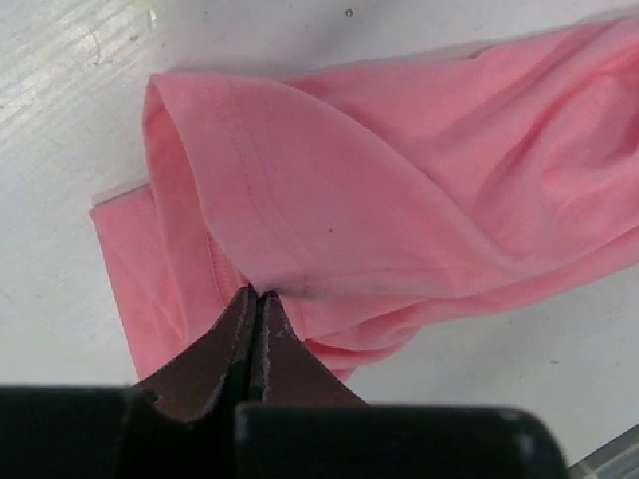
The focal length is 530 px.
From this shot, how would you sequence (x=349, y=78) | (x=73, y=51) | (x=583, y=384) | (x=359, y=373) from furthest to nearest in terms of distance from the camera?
1. (x=583, y=384)
2. (x=359, y=373)
3. (x=349, y=78)
4. (x=73, y=51)

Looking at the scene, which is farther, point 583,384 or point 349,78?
point 583,384

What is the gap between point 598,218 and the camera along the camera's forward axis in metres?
0.21

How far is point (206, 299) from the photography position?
207mm

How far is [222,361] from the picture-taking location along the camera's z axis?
0.297ft

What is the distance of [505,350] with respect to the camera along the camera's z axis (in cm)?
27.0

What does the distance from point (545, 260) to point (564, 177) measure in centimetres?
3.2

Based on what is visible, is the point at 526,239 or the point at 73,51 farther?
the point at 526,239

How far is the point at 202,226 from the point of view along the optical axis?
19.9cm

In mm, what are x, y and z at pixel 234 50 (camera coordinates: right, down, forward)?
(-31, -68, 188)

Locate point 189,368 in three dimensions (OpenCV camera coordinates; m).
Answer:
(-0.022, 0.022, 0.087)

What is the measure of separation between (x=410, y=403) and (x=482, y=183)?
0.405ft

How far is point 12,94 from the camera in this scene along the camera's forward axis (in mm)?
175

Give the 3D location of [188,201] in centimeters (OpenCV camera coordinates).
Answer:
(-5.0, -1.4, 19.5)

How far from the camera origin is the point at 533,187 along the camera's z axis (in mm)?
204

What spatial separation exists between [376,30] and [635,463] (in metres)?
0.30

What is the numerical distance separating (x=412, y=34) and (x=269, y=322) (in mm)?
137

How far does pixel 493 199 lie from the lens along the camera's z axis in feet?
0.67

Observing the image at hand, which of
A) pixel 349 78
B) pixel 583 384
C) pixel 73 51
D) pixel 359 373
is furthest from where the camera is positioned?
pixel 583 384

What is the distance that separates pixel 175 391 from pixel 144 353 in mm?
154

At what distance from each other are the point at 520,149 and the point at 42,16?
0.18 m

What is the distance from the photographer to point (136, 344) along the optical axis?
21.6cm

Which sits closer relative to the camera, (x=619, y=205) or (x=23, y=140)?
(x=23, y=140)
